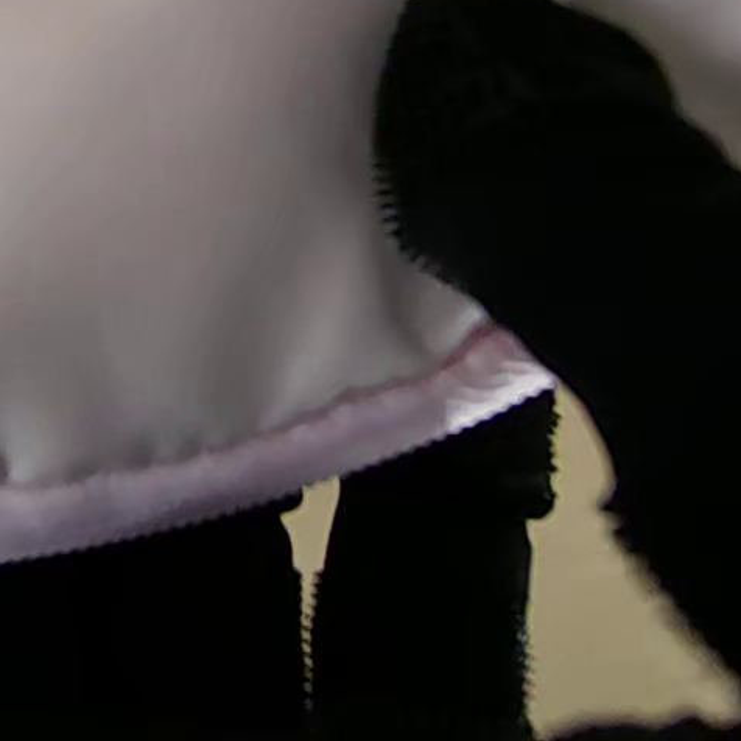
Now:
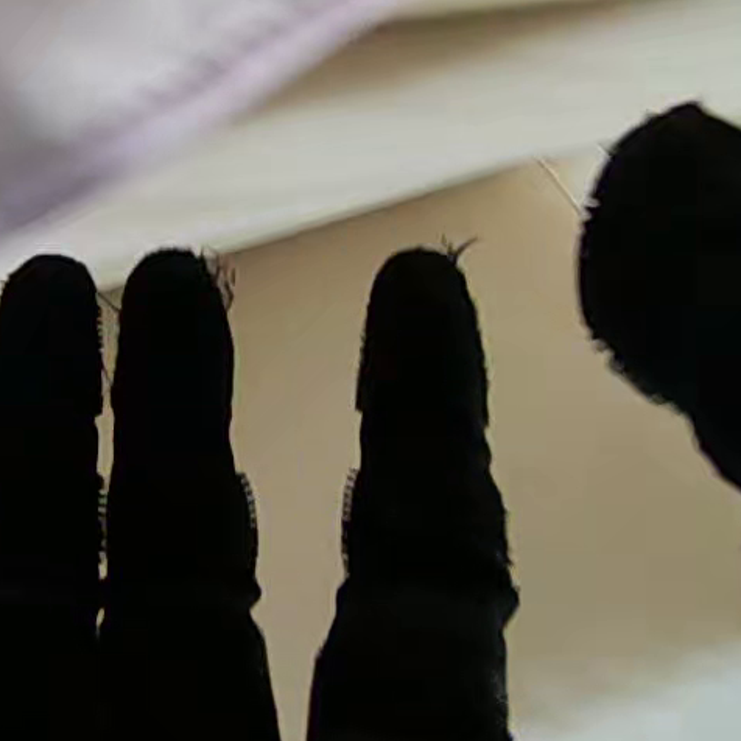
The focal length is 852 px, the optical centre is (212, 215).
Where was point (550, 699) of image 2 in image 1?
out of view
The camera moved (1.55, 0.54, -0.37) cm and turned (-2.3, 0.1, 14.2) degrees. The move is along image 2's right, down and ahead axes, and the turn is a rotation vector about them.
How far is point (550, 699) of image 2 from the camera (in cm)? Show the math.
In image 1: out of view, so can't triangulate
Depth by eye ≈ 31.5 cm
